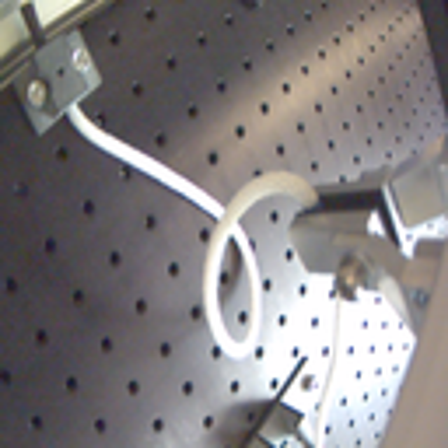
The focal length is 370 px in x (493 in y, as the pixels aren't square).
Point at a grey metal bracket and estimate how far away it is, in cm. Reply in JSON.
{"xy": [64, 71], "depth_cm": 15.5}
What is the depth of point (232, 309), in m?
0.22
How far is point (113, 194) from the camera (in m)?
0.18
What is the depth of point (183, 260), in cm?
20.4
